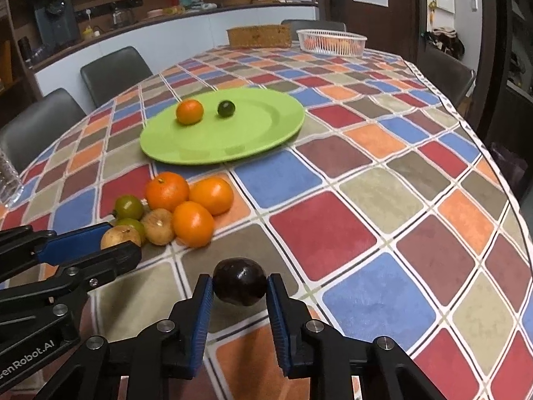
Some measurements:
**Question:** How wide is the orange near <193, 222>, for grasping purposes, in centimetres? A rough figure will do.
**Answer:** ~3 cm

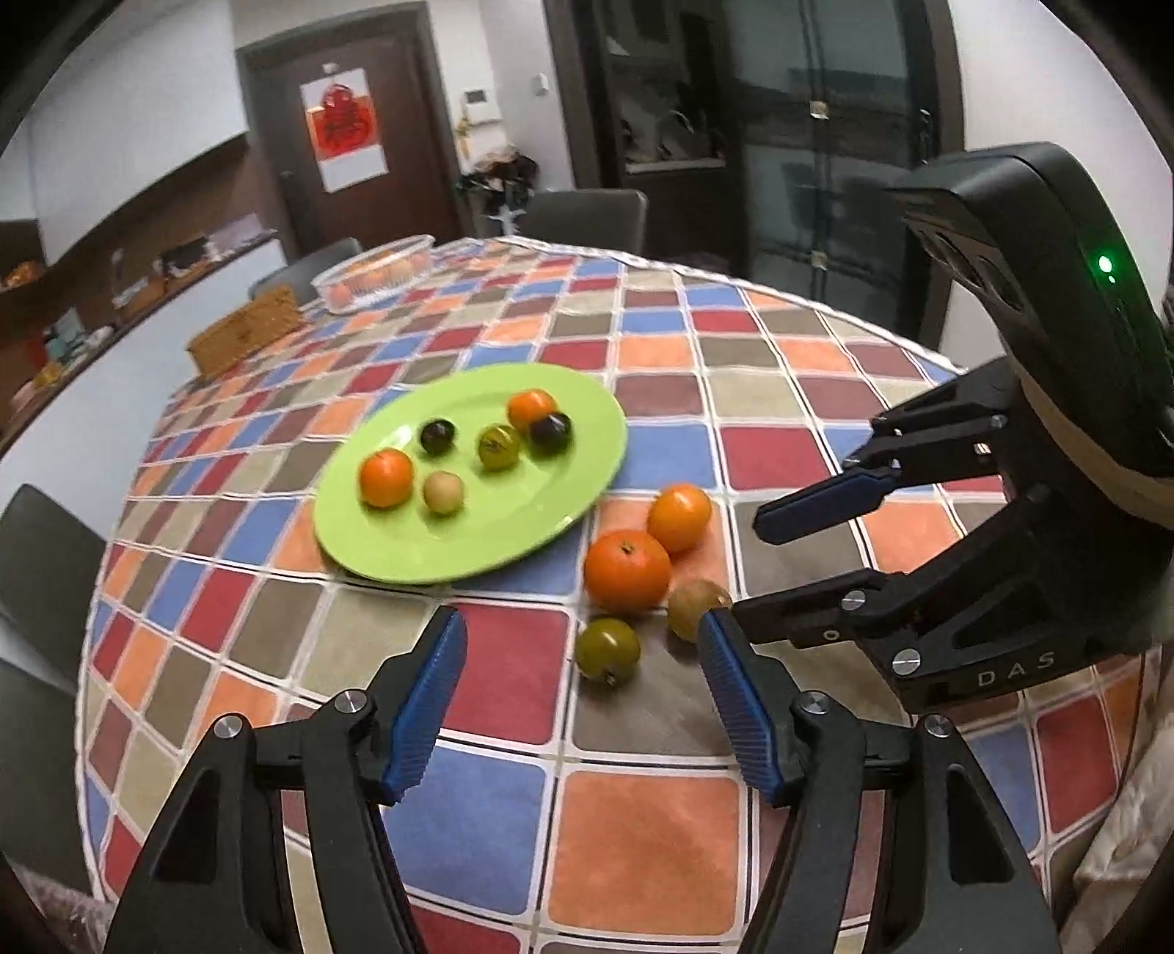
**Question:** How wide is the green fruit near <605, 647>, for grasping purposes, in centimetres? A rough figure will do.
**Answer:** ~3 cm

